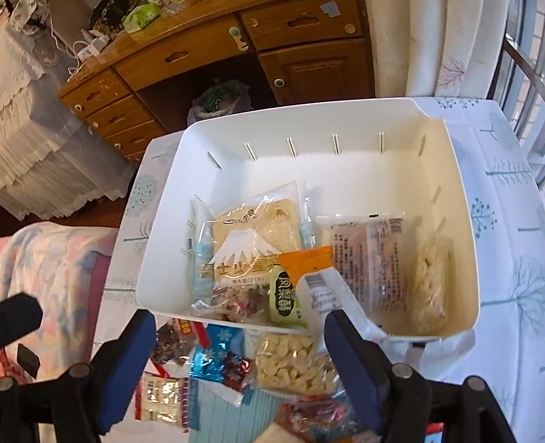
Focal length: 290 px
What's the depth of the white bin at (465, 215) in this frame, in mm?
Approximately 204mm
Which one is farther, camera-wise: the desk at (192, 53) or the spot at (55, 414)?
The desk at (192, 53)
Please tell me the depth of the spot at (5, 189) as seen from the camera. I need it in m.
Approximately 1.313m
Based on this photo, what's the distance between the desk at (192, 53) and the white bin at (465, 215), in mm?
Approximately 873mm
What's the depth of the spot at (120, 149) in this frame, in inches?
Approximately 47.8in
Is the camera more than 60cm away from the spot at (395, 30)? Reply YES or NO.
NO
